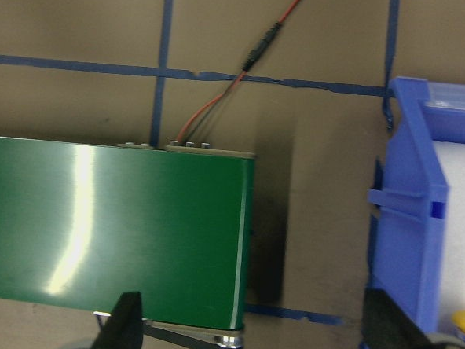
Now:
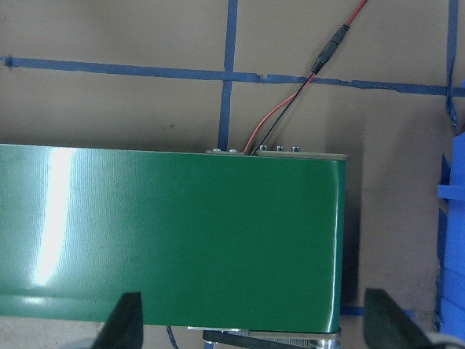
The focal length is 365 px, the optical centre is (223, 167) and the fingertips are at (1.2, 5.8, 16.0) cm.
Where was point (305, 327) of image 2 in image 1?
[209, 322]
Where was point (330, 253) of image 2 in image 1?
[235, 252]
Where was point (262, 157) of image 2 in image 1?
[170, 152]
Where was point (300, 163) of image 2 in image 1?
[206, 159]
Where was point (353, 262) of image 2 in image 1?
[279, 263]
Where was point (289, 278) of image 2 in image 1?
[195, 273]
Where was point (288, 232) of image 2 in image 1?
[194, 228]
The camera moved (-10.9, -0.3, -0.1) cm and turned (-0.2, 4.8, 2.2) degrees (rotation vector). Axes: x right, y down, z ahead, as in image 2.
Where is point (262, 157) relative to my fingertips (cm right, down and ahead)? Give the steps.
Same point in image 1: (170, 152)
Lens distortion: small
Corrected for the turn = (170, 152) rotated by (0.2, -4.8, -2.2) degrees = (138, 153)
Disparity in x = 138 - 262 = -124 px
Pixels from centre = 138 - 223 = -85 px
Depth = (focal length · move right - pixels from centre · move ahead) / disparity = (365 · (-10.9) - (-85) · (-0.1)) / (-124) = (-3978.5 - 8.5) / (-124) = -3987 / (-124) = 32.2 cm
Right of the camera = (x - centre x) · depth / focal length = (262 - 223) · 32.2 / 365 = 3.4 cm
Down from the camera = (y - centre y) · depth / focal length = (157 - 167) · 32.2 / 365 = -0.9 cm
From the fingertips = (right, down, depth) - fingertips = (3.4, -0.9, 32.2) - (1.2, 5.8, 16.0) = (2.2, -6.7, 16.2) cm
Would the fingertips close on that exact spot? no
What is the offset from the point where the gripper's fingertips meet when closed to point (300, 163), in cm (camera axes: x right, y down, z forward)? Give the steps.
Same point in image 1: (206, 159)
Lens distortion: small
Corrected for the turn = (206, 159) rotated by (0.2, -4.8, -2.2) degrees = (175, 159)
Disparity in x = 175 - 300 = -125 px
Pixels from centre = 175 - 223 = -48 px
Depth = (focal length · move right - pixels from centre · move ahead) / disparity = (365 · (-10.9) - (-48) · (-0.1)) / (-125) = (-3978.5 - 4.8) / (-125) = -3983.3 / (-125) = 31.9 cm
Right of the camera = (x - centre x) · depth / focal length = (300 - 223) · 31.9 / 365 = 6.7 cm
Down from the camera = (y - centre y) · depth / focal length = (163 - 167) · 31.9 / 365 = -0.3 cm
From the fingertips = (right, down, depth) - fingertips = (6.7, -0.3, 31.9) - (1.2, 5.8, 16.0) = (5.5, -6.1, 15.9) cm
Would the fingertips close on that exact spot? no
